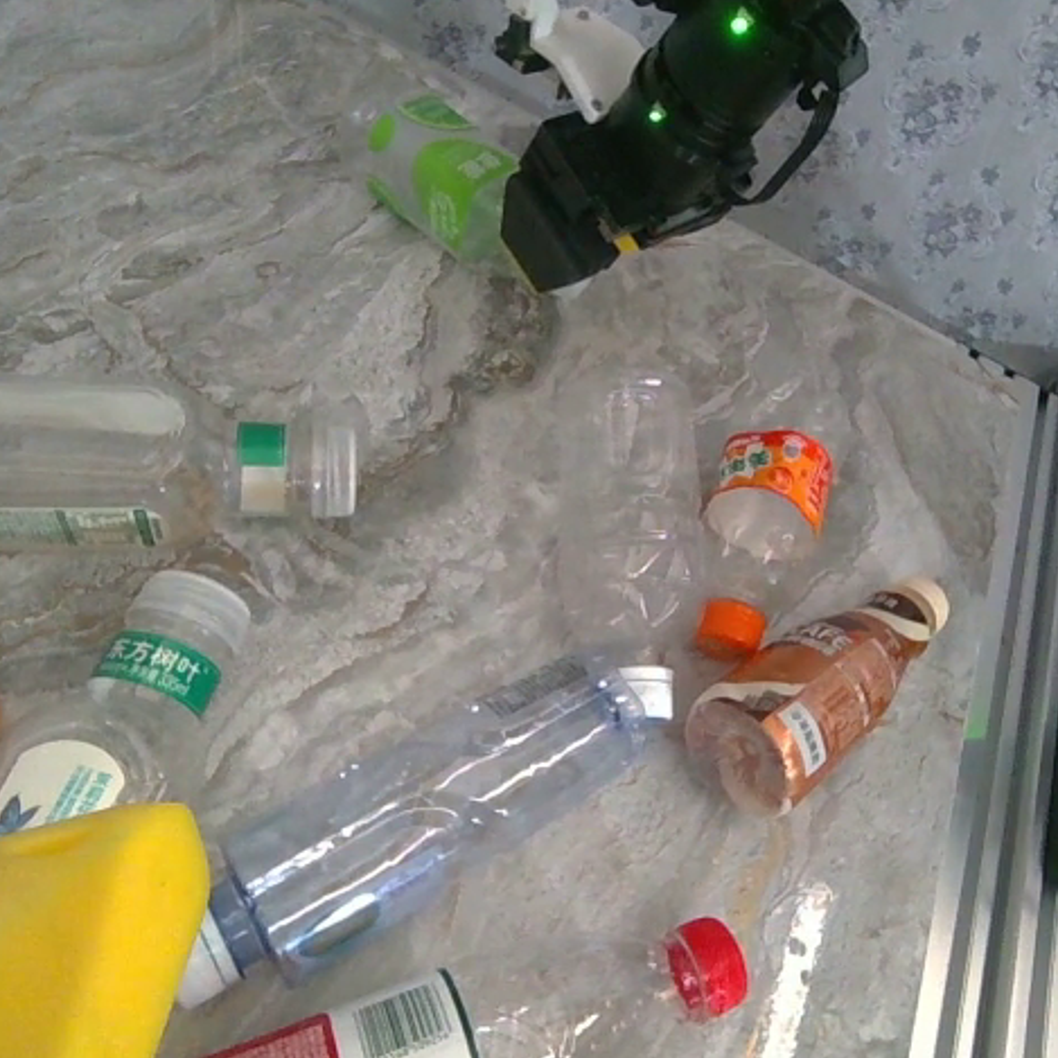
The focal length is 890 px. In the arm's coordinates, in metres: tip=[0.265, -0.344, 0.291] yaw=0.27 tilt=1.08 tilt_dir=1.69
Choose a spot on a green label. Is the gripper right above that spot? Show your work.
Green label: pixel (140, 657)
Where the gripper would land: (449, 1038)
Gap right in the image ≈ -0.120 m
Gap up in the image ≈ 0.111 m
Image right, in the arm's axes = (cos(yaw), sin(yaw)) = (cos(0.27), sin(0.27)) = (0.964, 0.267)
Image up, in the arm's axes = (-sin(yaw), cos(yaw)) = (-0.267, 0.964)
Move = gap right × image right + gap up × image up = -0.120 × (0.964, 0.267) + 0.111 × (-0.267, 0.964) = (-0.145, 0.075) m
New position = tip + move = (0.265, -0.344) + (-0.145, 0.075) = (0.120, -0.269) m
Length of the move = √((-0.145)² + 0.075²) = 0.163 m
Lined up (within 0.02 m)? 0.163 ≥ 0.02, so no
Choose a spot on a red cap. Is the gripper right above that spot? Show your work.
Red cap: pixel (707, 962)
Where the gripper would land: (449, 1038)
Gap right in the image ≈ 0.089 m
Gap up in the image ≈ 0.028 m
Image right, in the arm's axes = (cos(yaw), sin(yaw)) = (cos(0.27), sin(0.27)) = (0.964, 0.267)
Image up, in the arm's axes = (-sin(yaw), cos(yaw)) = (-0.267, 0.964)
Move = gap right × image right + gap up × image up = 0.089 × (0.964, 0.267) + 0.028 × (-0.267, 0.964) = (0.078, 0.051) m
New position = tip + move = (0.265, -0.344) + (0.078, 0.051) = (0.343, -0.293) m
Length of the move = √(0.078² + 0.051²) = 0.093 m
Lined up (within 0.02 m)? 0.093 ≥ 0.02, so no
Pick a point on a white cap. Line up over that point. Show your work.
White cap: pixel (210, 971)
Where the gripper would land: (449, 1038)
Gap right in the image ≈ -0.073 m
Gap up in the image ≈ 0.017 m
Image right, in the arm's axes = (cos(yaw), sin(yaw)) = (cos(0.27), sin(0.27)) = (0.964, 0.267)
Image up, in the arm's axes = (-sin(yaw), cos(yaw)) = (-0.267, 0.964)
Move = gap right × image right + gap up × image up = -0.073 × (0.964, 0.267) + 0.017 × (-0.267, 0.964) = (-0.075, -0.003) m
New position = tip + move = (0.265, -0.344) + (-0.075, -0.003) = (0.190, -0.347) m
Length of the move = √((-0.075)² + (-0.003)²) = 0.075 m
Lined up to begin with (within 0.02 m)? 0.075 ≥ 0.02, so no
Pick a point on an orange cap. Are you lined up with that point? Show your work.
Orange cap: pixel (734, 628)
Where the gripper would land: (449, 1038)
Gap right in the image ≈ 0.110 m
Gap up in the image ≈ 0.170 m
Image right, in the arm's axes = (cos(yaw), sin(yaw)) = (cos(0.27), sin(0.27)) = (0.964, 0.267)
Image up, in the arm's axes = (-sin(yaw), cos(yaw)) = (-0.267, 0.964)
Move = gap right × image right + gap up × image up = 0.110 × (0.964, 0.267) + 0.170 × (-0.267, 0.964) = (0.061, 0.193) m
New position = tip + move = (0.265, -0.344) + (0.061, 0.193) = (0.326, -0.151) m
Length of the move = √(0.061² + 0.193²) = 0.202 m
Lined up (within 0.02 m)? 0.202 ≥ 0.02, so no
